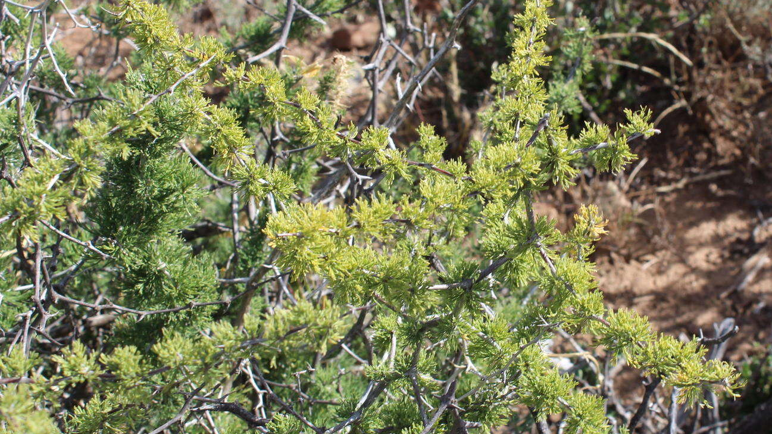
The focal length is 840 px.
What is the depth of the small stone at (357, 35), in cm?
423.0
